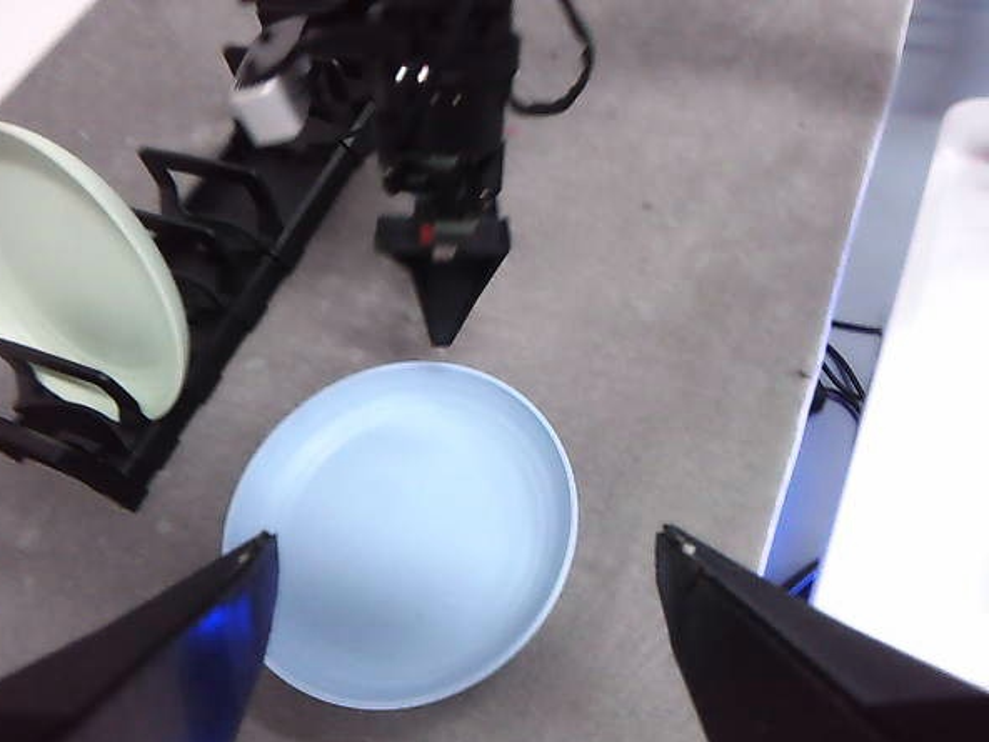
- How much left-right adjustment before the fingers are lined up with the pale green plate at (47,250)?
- Maybe 25.9 cm to the left.
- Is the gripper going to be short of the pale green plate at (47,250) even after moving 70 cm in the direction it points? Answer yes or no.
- no
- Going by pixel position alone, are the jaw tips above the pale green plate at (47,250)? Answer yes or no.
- No.
